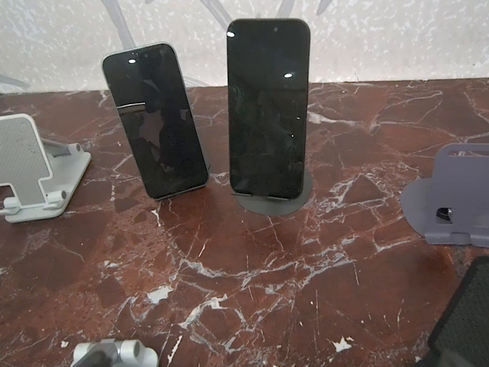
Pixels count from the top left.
* **the tall black phone near column 267, row 46 width across:** 7.0 centimetres
* **the tall black phone near column 267, row 46 or the white phone stand near column 38, row 166 nearer camera:** the tall black phone
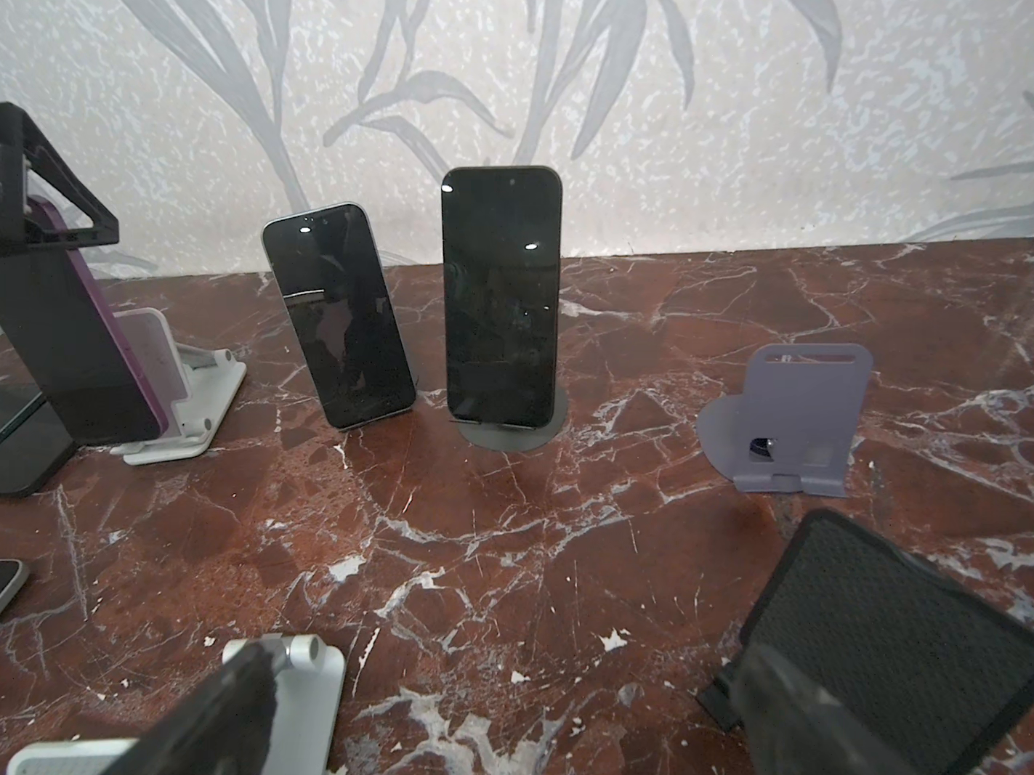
* **the small black phone near column 321, row 249 width across:** 6.8 centimetres
* **the white phone stand near column 180, row 379 or the tall black phone near column 500, row 204 nearer camera:** the tall black phone
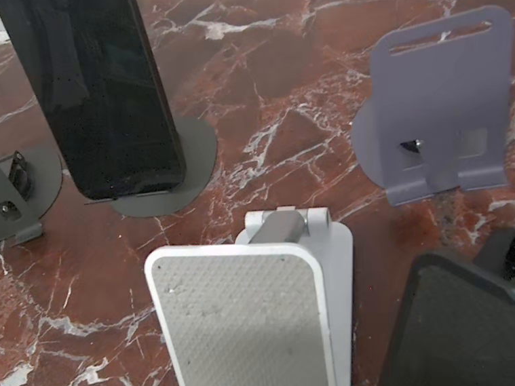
* **the grey stand near column 431, row 119 width across:** 6.6 centimetres
* **the round stand near column 197, row 133 or the grey stand near column 431, row 119 nearer camera:** the grey stand
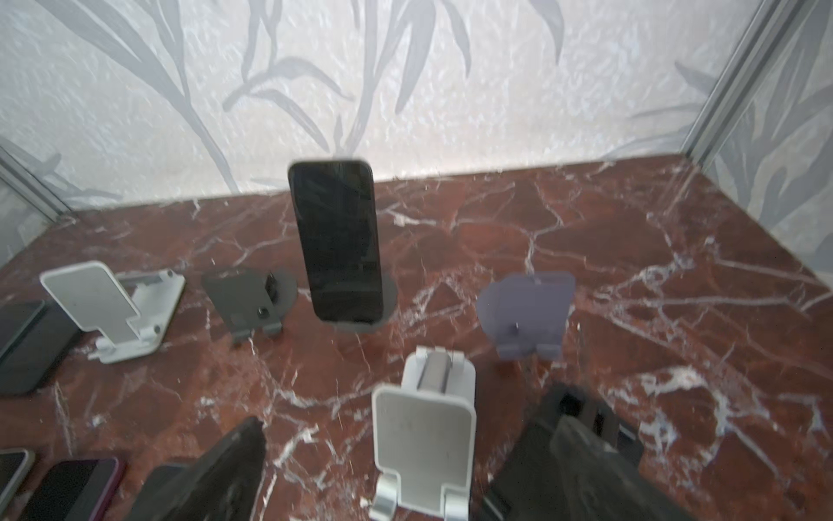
* **the black phone near column 331, row 187 width across:** 7.0 centimetres
* **the black phone near column 331, row 187 or the black stand near column 253, row 299 nearer camera:** the black phone
